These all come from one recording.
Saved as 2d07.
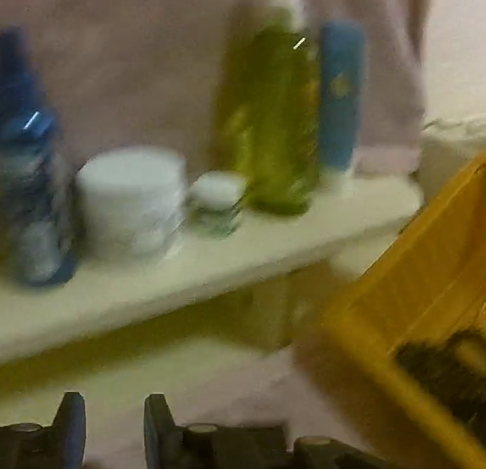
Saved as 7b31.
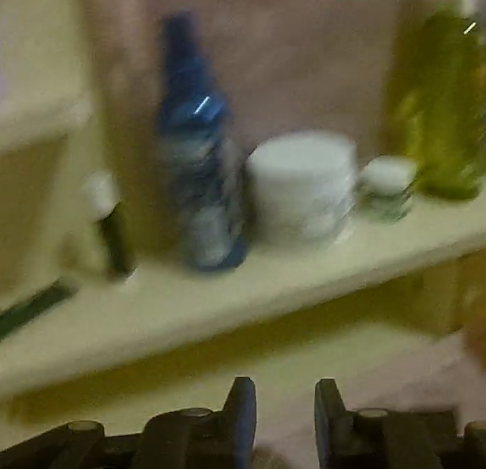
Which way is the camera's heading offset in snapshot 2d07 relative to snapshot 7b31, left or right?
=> Right
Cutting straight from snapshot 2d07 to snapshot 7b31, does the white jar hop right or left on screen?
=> Right
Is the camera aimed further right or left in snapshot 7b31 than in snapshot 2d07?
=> Left
